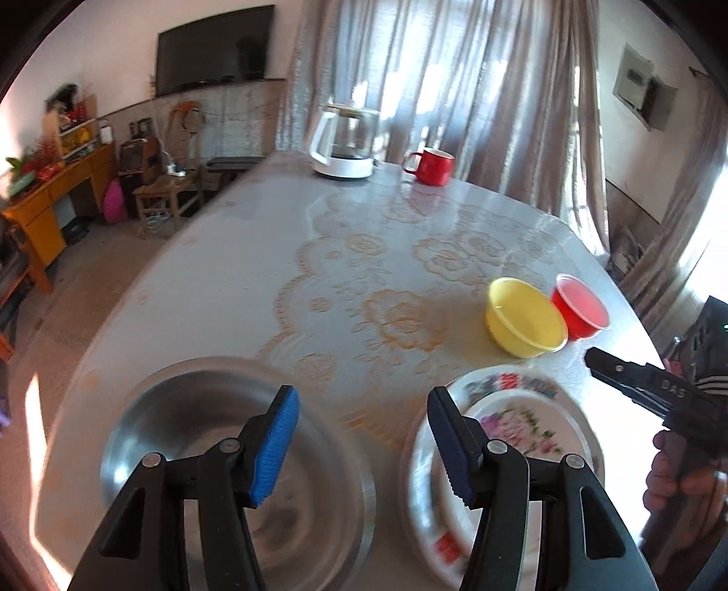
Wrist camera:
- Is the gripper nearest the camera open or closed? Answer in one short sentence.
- The gripper is open.
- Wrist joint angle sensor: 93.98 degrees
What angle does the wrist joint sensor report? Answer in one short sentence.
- The wrist joint sensor reports 93.98 degrees.
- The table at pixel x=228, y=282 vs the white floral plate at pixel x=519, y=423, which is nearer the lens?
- The white floral plate
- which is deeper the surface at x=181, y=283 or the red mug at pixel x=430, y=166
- The red mug at pixel x=430, y=166
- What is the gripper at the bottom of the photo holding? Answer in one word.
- Nothing
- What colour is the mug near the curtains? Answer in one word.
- Red
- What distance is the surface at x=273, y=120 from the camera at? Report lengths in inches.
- Approx. 57.6 inches
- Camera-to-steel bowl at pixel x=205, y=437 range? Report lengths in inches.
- Approx. 6.7 inches
